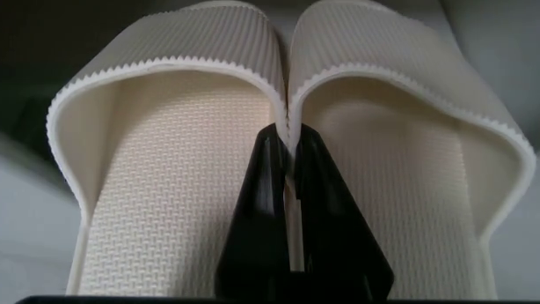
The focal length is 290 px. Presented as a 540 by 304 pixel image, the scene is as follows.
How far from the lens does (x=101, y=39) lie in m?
0.251

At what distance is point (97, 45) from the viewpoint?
0.829 feet

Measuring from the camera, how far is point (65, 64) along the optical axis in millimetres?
241

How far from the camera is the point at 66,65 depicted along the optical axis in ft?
0.791

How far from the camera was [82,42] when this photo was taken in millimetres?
250

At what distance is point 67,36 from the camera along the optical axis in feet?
0.812

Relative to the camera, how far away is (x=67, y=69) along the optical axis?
24.0 cm
